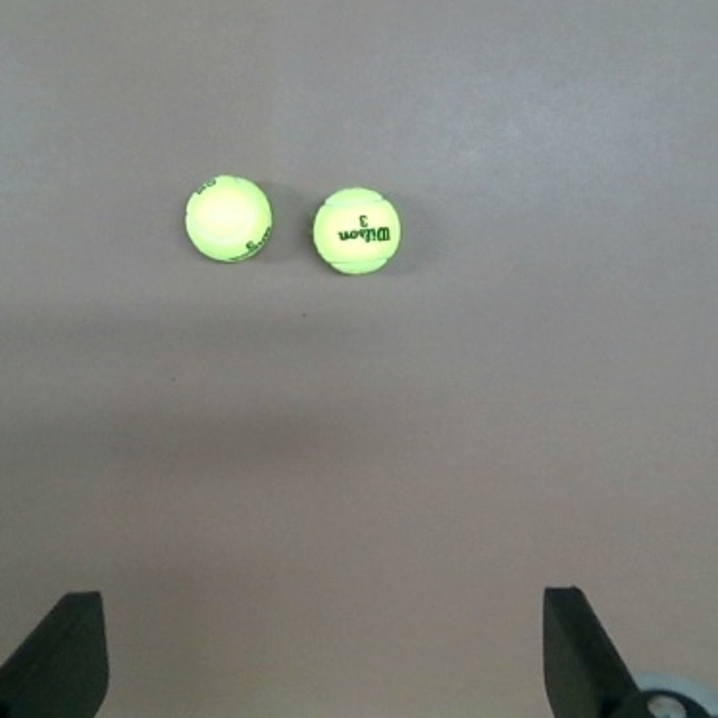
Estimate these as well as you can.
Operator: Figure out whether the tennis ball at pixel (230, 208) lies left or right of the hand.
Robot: left
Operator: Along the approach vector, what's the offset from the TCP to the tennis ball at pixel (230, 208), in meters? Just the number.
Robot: 0.419
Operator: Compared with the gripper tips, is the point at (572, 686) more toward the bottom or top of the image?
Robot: bottom
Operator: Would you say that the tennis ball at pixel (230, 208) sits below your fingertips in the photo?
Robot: no
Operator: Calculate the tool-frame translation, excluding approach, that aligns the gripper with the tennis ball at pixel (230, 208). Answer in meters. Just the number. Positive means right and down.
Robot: [-0.095, -0.106]
